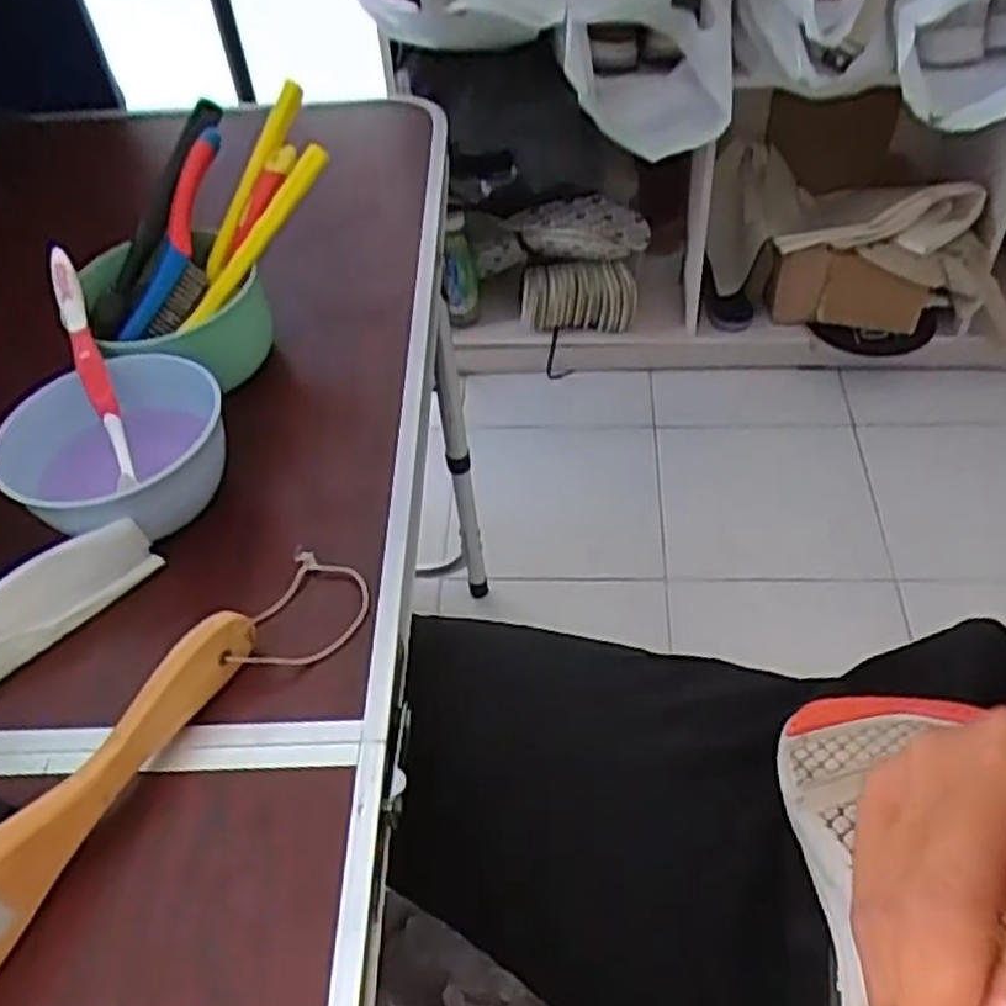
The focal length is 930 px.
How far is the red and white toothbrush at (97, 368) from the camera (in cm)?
48.2
